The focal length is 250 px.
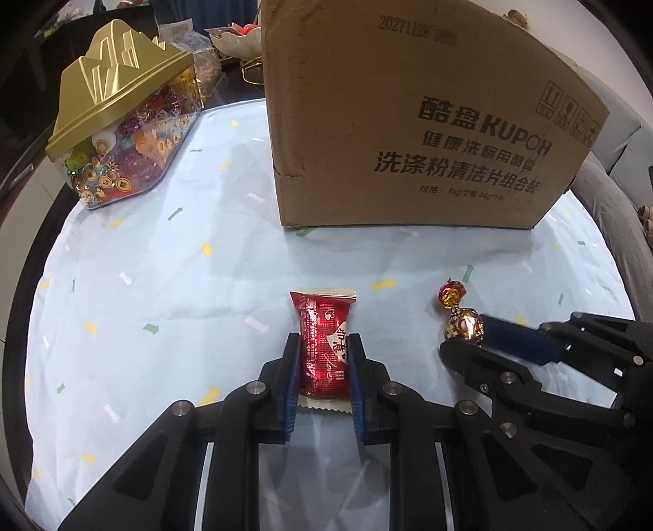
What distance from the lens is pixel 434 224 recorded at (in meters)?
0.168

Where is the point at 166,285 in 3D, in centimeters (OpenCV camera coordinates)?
(-10.0, 0.5, 13.8)

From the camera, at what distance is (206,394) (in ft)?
0.357

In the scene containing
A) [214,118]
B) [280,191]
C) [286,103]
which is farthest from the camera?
[214,118]

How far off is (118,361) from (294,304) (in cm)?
12.0

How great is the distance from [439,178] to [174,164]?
23.9 cm

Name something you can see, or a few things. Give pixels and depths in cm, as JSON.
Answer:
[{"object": "red wrapped snack", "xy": [325, 343], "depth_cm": 10.8}, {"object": "cardboard box", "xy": [408, 123], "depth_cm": 9.5}, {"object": "pale blue tablecloth", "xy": [163, 294], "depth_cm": 13.5}]

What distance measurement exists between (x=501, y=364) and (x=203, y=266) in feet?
0.557

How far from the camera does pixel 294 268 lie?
0.147 m

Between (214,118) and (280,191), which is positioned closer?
(280,191)

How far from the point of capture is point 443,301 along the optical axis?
128 mm

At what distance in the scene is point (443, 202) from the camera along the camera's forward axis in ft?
0.472

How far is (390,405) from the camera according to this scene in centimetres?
7.1

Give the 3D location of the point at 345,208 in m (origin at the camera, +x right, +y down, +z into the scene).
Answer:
(0.013, -0.041, 0.145)

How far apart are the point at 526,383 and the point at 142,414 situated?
0.188 m

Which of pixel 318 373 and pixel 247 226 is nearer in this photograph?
pixel 318 373

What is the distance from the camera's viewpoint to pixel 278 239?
6.17 inches

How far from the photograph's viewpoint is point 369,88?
0.080 metres
